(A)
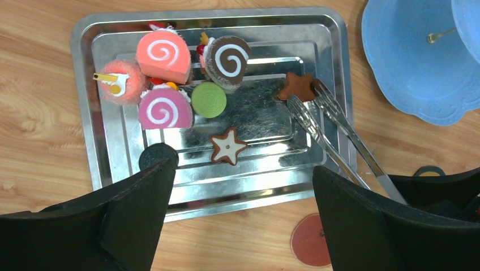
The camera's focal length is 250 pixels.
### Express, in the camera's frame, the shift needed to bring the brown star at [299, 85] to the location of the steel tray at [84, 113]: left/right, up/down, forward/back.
left: 26 cm / down: 4 cm / back: 3 cm

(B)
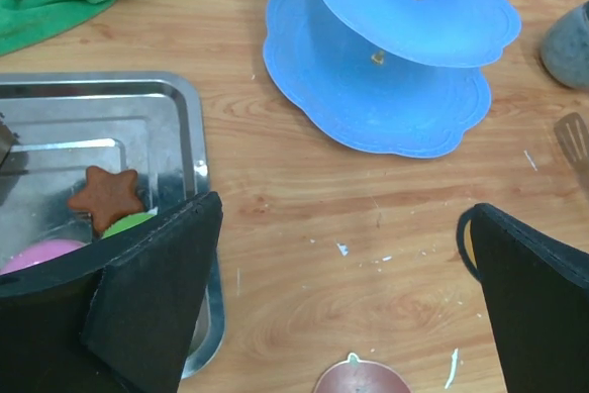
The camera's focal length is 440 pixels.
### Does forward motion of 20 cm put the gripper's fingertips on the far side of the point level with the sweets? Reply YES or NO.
YES

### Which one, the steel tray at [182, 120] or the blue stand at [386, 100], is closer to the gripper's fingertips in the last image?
the steel tray

